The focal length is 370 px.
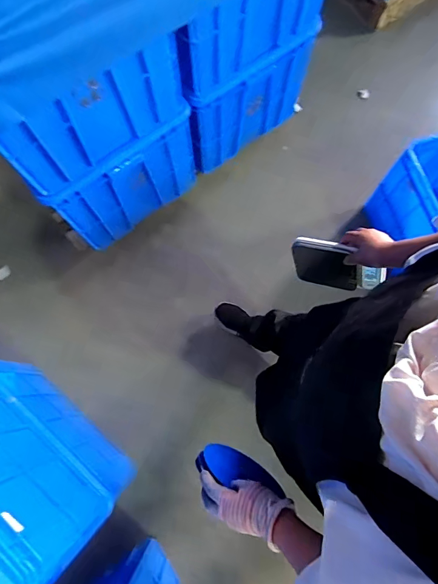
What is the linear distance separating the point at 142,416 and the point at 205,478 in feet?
2.675

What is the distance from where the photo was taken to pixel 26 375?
1222 millimetres

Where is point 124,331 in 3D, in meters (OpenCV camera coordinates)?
(-0.364, 0.152, 1.404)

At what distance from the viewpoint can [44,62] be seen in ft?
2.253

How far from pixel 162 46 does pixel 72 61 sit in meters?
0.227

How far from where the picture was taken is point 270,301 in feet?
4.653

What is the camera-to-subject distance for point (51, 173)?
36.13 inches

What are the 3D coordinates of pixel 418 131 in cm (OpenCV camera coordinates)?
(89.0, -71.4, 163.2)

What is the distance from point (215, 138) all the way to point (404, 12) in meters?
1.275

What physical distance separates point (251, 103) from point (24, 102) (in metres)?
0.745

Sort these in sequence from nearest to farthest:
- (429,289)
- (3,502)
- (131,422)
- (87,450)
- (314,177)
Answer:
(429,289)
(3,502)
(87,450)
(131,422)
(314,177)

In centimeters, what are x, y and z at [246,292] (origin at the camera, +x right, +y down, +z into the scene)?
(10.8, 0.1, 142.9)

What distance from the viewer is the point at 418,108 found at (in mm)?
1635

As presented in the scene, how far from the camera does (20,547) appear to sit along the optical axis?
0.571 m

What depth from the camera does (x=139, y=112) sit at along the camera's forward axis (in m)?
0.945

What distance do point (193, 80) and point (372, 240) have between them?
2.169ft

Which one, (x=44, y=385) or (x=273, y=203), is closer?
(x=44, y=385)

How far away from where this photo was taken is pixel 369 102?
5.387 ft

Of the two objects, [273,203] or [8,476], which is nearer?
[8,476]

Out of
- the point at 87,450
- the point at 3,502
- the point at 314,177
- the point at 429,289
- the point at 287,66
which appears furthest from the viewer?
the point at 314,177

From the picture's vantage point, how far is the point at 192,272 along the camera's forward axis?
1.427m

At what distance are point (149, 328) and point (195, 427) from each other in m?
0.405

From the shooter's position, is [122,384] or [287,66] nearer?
[287,66]
